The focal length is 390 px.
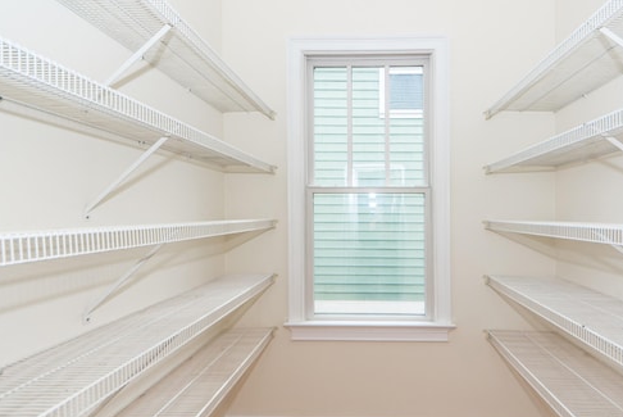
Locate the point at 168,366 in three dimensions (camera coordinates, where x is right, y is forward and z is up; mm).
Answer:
(-566, 1570, -635)

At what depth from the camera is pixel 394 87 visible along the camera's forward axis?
86.8 inches

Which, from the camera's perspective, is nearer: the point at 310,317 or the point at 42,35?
the point at 42,35

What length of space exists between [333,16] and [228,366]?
1.84 meters

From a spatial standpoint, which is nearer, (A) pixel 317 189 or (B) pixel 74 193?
(B) pixel 74 193

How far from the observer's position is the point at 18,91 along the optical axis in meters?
0.88

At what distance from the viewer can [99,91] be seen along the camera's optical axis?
2.78 feet

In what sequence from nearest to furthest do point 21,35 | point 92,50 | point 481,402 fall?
1. point 21,35
2. point 92,50
3. point 481,402

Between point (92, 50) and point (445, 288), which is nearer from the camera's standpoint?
point (92, 50)

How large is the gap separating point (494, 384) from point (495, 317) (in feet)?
1.18

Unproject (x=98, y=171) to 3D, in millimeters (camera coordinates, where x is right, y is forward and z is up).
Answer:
(-619, 1201, 105)

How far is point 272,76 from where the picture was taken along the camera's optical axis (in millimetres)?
2190

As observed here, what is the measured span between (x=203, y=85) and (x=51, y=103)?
861mm

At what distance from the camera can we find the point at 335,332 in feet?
6.83

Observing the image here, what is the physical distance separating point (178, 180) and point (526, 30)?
1914mm

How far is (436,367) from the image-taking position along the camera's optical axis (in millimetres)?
2005

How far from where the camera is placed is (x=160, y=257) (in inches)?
59.9

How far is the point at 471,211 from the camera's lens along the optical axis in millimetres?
2038

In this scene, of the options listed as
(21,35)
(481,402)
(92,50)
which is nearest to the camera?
(21,35)

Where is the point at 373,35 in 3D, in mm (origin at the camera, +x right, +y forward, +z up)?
(342, 2107, 923)

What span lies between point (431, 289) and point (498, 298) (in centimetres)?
36

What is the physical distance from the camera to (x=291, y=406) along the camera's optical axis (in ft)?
6.87

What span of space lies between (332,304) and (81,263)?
1378mm
